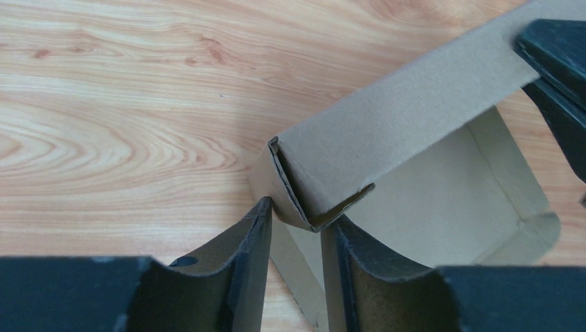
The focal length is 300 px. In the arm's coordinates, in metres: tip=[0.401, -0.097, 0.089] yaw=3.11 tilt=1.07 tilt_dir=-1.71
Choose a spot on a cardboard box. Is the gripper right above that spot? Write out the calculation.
Cardboard box: pixel (412, 138)
Where the gripper would land: (295, 203)
Offset right in the image ≈ 0.028 m
Offset up in the image ≈ 0.020 m
Image right, in the arm's axes = (cos(yaw), sin(yaw)) = (cos(3.11), sin(3.11)) = (-1.000, 0.032)
Image up, in the arm's axes = (-sin(yaw), cos(yaw)) = (-0.032, -1.000)
Move = offset right × image right + offset up × image up = 0.028 × (-1.000, 0.032) + 0.020 × (-0.032, -1.000) = (-0.029, -0.019) m
New position = tip + move = (0.401, -0.097) + (-0.029, -0.019) = (0.372, -0.116) m
Distance to move = √((-0.029)² + (-0.019)²) = 0.035 m
Lined up (within 0.02 m)? 0.035 ≥ 0.02, so no
